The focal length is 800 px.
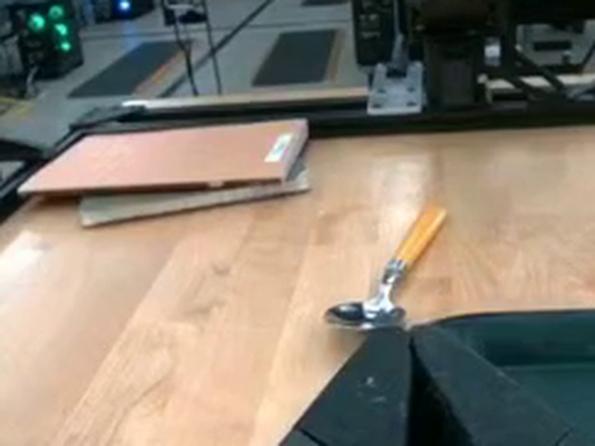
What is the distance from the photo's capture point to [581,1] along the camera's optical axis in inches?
39.86

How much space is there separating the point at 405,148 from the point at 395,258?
22.5 cm

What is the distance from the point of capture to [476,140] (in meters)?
0.701

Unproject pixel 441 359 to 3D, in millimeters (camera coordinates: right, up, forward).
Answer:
(17, -16, 92)

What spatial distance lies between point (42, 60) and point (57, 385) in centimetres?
467.0

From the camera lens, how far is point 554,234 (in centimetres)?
51.7

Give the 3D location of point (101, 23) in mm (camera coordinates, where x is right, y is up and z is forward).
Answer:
(-1373, 1406, 5684)

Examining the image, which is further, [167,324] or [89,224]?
[89,224]

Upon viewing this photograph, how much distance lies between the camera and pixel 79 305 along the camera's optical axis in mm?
502

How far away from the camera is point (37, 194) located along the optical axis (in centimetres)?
65.7

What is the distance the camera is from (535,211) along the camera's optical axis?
0.553 m

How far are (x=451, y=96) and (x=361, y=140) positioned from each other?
0.304 ft

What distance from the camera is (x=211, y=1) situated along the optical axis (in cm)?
120.2

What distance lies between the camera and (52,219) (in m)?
0.637

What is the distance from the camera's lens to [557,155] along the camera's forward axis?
648 millimetres

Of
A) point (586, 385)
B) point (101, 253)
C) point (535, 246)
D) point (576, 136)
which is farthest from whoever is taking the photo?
point (576, 136)

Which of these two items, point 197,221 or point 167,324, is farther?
point 197,221

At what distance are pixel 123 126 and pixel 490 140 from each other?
362 millimetres

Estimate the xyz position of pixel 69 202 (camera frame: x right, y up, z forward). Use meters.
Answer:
(-0.188, 0.017, 0.667)

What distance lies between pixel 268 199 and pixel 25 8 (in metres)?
4.487

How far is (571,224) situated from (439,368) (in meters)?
0.469

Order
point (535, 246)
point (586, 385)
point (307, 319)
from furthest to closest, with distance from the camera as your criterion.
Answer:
point (535, 246), point (307, 319), point (586, 385)

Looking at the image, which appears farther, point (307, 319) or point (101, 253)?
point (101, 253)
